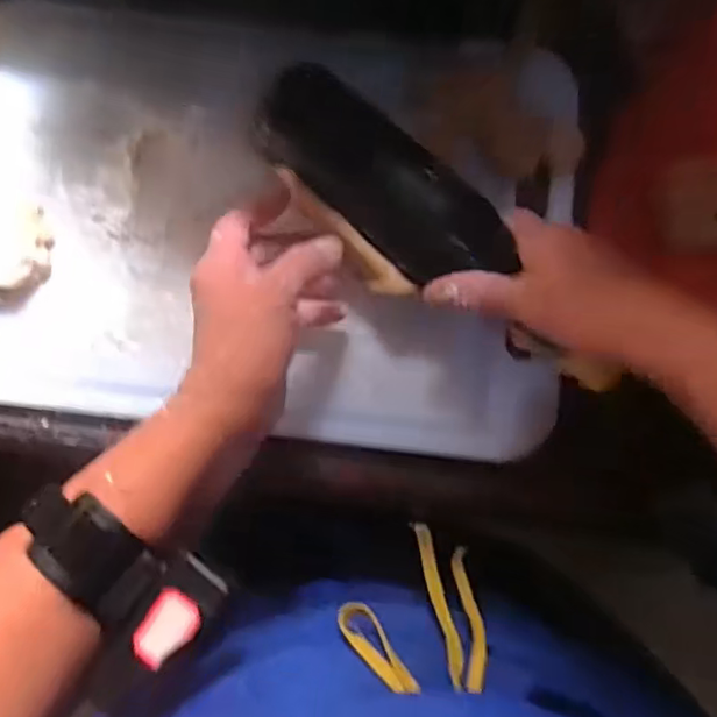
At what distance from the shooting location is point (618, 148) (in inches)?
18.45

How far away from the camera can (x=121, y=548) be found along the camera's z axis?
306 millimetres

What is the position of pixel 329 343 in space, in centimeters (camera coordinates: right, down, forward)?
(-1.9, -1.0, 45.5)

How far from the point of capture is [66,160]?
0.454 meters

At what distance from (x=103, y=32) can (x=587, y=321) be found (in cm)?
37.5

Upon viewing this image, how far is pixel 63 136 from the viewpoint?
17.96 inches

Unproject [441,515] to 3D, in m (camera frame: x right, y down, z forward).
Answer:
(0.054, 0.102, 0.469)

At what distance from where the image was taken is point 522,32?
45.2cm

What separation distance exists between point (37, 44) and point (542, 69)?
349 mm

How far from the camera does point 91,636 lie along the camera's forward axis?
302 millimetres

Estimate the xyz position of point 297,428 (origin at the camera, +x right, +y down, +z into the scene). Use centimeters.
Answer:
(-4.0, 4.5, 45.4)

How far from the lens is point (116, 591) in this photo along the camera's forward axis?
307 mm

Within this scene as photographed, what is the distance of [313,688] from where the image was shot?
0.291 meters

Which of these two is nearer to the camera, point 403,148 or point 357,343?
point 403,148

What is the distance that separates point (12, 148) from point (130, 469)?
27.5 centimetres

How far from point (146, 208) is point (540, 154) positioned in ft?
0.874

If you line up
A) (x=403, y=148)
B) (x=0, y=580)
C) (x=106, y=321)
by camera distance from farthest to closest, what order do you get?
(x=106, y=321) > (x=403, y=148) > (x=0, y=580)

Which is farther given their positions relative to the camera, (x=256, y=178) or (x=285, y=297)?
(x=256, y=178)

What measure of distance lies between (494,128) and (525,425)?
19.7cm

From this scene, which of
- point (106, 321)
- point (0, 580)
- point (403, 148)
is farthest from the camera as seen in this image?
point (106, 321)

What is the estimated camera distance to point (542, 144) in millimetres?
462

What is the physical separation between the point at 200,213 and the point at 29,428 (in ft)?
0.611
